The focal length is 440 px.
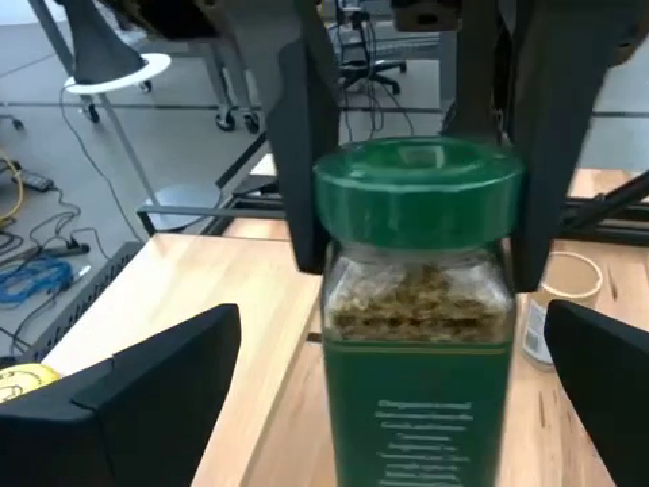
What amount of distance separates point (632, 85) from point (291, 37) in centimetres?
312.7

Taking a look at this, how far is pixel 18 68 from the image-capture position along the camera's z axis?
4.210 metres

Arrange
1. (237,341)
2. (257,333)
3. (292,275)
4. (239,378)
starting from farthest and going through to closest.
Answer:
(292,275)
(257,333)
(239,378)
(237,341)

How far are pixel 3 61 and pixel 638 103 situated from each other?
5.309 meters

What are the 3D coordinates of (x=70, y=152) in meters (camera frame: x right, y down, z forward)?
(-1.628, -0.588, 2.943)

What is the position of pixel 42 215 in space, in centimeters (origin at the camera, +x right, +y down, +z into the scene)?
(-144.6, -14.2, 235.6)

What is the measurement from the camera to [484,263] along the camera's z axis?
0.267 ft

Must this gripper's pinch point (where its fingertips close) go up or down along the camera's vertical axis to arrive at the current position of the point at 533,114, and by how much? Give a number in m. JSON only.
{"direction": "up", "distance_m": 0.046}

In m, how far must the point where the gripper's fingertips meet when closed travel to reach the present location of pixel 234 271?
0.304

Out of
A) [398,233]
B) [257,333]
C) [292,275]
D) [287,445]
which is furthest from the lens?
[287,445]

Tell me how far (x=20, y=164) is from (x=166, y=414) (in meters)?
3.433

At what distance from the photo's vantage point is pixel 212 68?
8.657ft

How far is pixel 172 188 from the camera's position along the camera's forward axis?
2.316 m

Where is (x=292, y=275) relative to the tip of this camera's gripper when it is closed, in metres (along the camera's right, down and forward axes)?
(-0.045, 0.007, 0.270)

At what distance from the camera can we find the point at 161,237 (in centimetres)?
45.5

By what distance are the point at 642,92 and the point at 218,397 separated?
10.118 ft

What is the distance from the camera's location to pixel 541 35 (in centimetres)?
8.3

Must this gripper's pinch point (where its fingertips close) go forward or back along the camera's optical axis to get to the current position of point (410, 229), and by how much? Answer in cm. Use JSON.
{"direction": "back", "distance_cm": 3.3}

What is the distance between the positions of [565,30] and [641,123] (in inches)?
103.40

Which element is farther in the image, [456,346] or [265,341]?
[265,341]

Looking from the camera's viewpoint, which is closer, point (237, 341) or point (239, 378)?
point (237, 341)

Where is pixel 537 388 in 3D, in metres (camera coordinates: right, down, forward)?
(0.210, 0.143, 0.413)

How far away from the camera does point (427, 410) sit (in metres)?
0.091

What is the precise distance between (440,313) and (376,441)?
0.036 metres

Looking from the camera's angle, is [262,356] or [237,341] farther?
[262,356]

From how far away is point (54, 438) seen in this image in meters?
0.052

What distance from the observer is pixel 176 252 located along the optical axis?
43.3 cm
